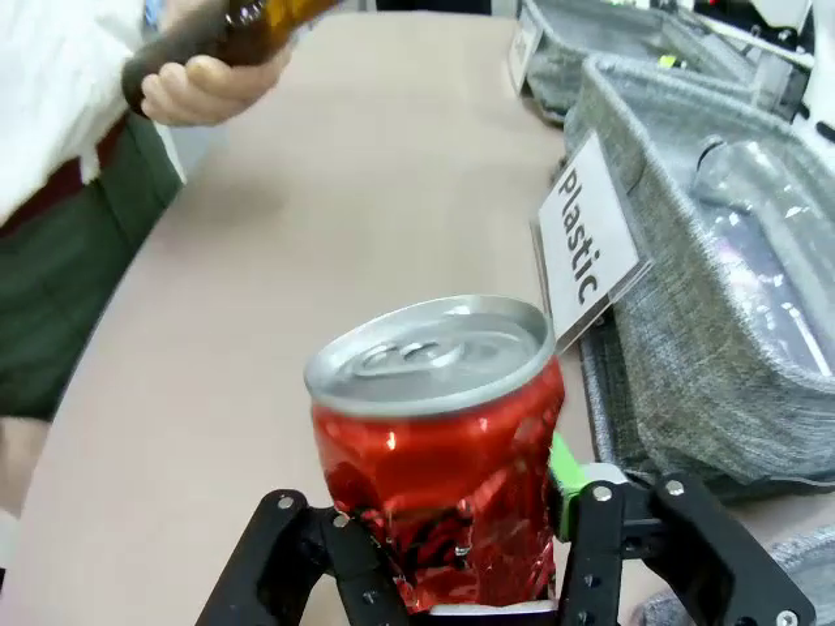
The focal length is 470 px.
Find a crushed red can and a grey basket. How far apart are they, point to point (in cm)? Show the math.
Crushed red can: at (439, 397), depth ≈ 9.9 cm
Grey basket: at (709, 404), depth ≈ 15.2 cm
Offset in the image plane ≈ 10.5 cm
Depth offset = 15.2 - 9.9 = 5.3 cm
Total distance = √(offset in the image plane² + depth offset²) = √(10.5² + 5.3²) = 11.8 cm
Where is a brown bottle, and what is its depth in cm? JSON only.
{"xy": [232, 31], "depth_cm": 19.6}
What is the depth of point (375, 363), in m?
0.118
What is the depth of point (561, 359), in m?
0.256
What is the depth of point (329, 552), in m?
0.097
